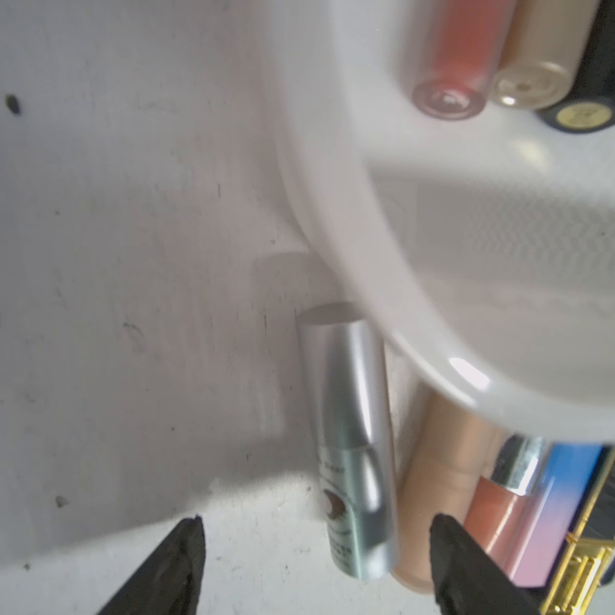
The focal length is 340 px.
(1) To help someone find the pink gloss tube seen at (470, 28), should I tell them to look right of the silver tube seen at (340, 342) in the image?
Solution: Yes.
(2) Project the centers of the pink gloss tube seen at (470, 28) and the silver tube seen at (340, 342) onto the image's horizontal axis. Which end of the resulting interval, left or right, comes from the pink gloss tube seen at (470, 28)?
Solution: Right.
